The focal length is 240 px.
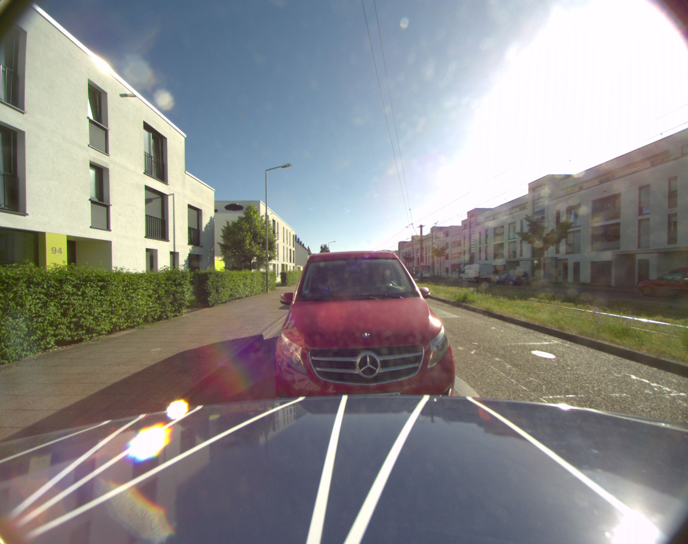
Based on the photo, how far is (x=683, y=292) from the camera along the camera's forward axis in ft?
41.5

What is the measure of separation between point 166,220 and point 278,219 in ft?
70.6

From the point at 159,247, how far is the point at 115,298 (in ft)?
24.3

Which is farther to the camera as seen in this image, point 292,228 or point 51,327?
point 292,228

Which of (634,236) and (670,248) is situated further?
(634,236)

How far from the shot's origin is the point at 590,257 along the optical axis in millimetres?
24702

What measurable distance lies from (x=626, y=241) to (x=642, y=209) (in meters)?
2.76

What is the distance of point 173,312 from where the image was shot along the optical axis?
7.43 meters

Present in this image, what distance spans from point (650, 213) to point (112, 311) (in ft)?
112

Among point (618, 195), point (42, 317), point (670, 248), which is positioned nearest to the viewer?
point (42, 317)

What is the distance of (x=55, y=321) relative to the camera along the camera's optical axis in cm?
439

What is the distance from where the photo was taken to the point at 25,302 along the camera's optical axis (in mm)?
3944

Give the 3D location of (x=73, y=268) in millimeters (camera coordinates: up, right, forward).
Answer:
(228, -10210, 9092)

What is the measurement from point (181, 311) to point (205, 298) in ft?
6.02

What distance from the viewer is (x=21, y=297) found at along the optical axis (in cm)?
393

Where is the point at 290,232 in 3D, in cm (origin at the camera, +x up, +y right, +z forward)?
(719, -937, 4150)

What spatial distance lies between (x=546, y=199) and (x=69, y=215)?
1606 inches

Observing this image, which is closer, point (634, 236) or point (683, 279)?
point (683, 279)

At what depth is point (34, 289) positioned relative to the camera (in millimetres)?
4037

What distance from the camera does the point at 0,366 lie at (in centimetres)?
367

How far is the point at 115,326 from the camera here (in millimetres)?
5723

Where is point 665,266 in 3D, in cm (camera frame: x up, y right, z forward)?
(69, 2605, 1965)

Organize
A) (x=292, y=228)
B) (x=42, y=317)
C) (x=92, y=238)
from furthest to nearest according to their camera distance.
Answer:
1. (x=292, y=228)
2. (x=92, y=238)
3. (x=42, y=317)
